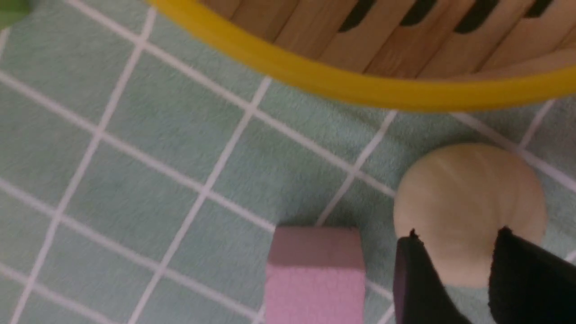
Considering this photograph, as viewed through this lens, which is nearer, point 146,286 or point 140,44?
point 140,44

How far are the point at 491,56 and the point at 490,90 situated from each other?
0.047 metres

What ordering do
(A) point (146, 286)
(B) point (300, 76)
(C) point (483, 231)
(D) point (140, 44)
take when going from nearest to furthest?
1. (B) point (300, 76)
2. (C) point (483, 231)
3. (D) point (140, 44)
4. (A) point (146, 286)

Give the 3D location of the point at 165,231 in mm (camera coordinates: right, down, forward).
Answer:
(-61, 29, 190)

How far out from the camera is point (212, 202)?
18.2cm

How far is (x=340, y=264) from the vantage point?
0.487 feet

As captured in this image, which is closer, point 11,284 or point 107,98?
point 107,98

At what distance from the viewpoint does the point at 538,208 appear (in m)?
0.141

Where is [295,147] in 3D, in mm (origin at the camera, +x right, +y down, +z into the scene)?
(0, -9, 169)

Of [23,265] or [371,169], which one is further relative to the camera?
[23,265]

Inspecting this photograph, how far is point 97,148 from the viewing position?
0.601 feet

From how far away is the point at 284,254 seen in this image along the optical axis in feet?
0.511

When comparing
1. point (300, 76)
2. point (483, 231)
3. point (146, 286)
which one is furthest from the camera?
point (146, 286)

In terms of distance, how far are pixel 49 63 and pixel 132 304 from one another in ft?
0.391

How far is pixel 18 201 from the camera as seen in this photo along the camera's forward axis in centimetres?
19.8

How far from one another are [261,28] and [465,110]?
2.86 inches

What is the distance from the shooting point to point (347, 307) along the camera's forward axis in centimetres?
14.8

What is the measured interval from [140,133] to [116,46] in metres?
0.037

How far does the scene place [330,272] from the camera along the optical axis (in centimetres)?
14.6

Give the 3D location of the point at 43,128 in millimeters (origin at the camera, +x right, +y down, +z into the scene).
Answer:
(-114, -18, 184)

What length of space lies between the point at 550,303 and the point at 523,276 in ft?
0.035

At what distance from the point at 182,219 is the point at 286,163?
2.21 inches

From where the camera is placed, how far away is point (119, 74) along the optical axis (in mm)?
172
